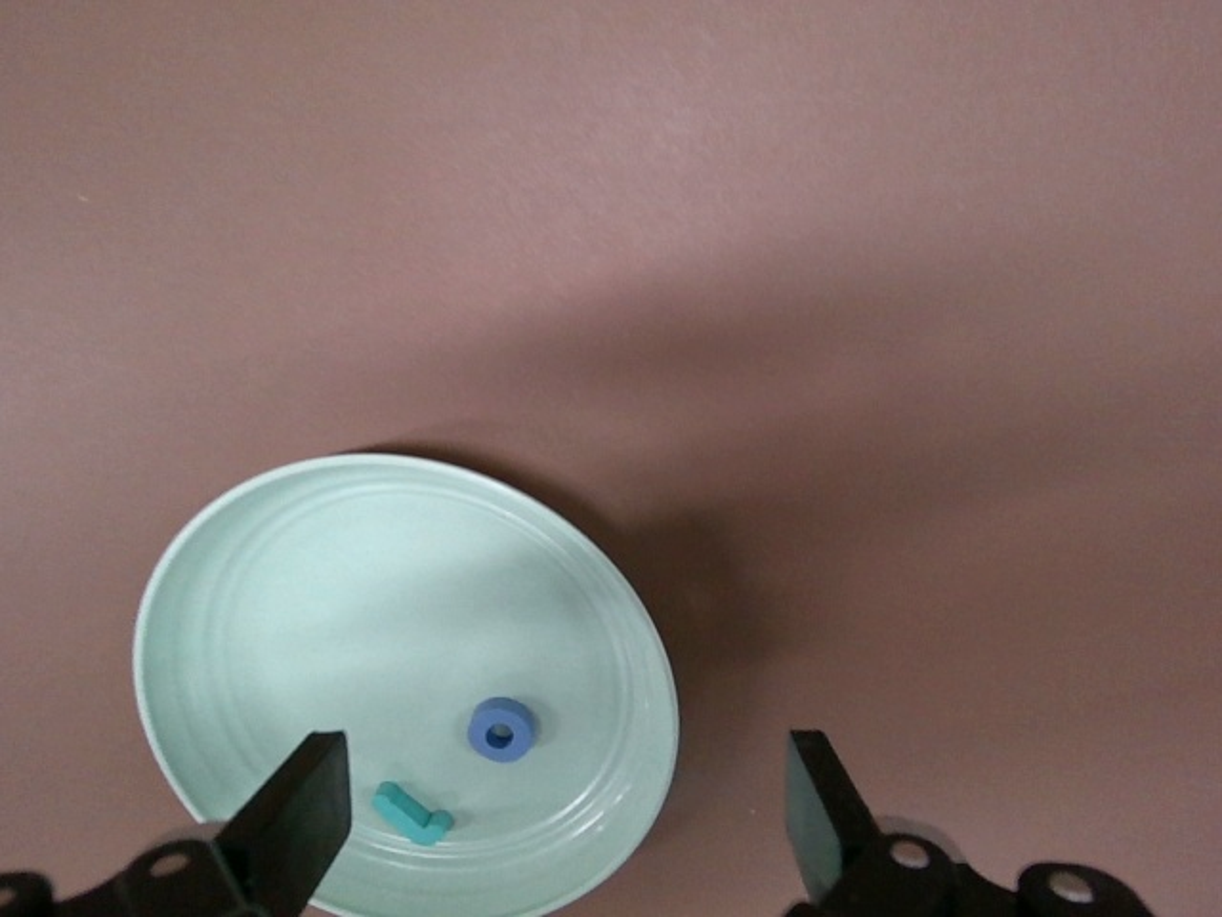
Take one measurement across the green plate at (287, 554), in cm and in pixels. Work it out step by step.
Real size ≈ 19.5 cm
Opposite edges: (134, 685), (674, 685)
Size in pixels = 674 - 134 = 540 px
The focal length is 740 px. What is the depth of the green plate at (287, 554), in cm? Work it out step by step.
Depth = focal length · real size / size in pixels = 740 · 19.5 / 540 = 26.7 cm
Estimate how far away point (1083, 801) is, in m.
0.285
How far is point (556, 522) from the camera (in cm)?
23.6
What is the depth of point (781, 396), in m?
0.247
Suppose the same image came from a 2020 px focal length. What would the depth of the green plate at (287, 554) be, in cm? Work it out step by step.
Depth = focal length · real size / size in pixels = 2020 · 19.5 / 540 = 72.9 cm
